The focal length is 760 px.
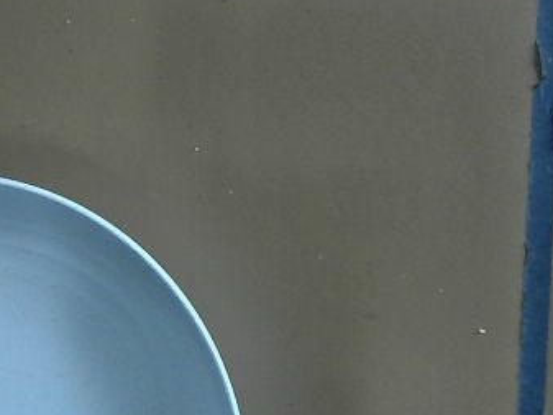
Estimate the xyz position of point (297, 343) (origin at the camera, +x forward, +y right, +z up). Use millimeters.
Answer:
(313, 8, -55)

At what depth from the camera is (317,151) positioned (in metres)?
0.304

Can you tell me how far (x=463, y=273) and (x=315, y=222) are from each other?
61mm

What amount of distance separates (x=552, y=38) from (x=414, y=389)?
0.482ft

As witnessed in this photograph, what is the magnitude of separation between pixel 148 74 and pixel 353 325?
5.17 inches

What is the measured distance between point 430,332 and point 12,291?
0.172m

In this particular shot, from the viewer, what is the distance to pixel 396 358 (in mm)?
309

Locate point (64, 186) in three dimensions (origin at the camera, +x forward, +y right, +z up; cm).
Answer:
(31.7, -8.9, 0.9)

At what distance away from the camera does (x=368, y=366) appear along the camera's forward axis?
1.020 ft

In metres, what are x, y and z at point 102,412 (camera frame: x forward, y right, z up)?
(0.320, -0.072, -0.084)

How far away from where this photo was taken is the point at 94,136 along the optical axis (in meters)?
0.313

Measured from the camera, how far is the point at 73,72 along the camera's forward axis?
311 mm

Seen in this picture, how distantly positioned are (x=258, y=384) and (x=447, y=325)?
0.079 m

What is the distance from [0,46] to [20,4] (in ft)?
0.065

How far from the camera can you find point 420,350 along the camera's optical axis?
1.010ft

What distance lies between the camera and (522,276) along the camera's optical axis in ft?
0.987

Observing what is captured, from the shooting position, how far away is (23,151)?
12.48 inches

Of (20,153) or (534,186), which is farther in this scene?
(20,153)

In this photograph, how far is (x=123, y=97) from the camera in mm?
310
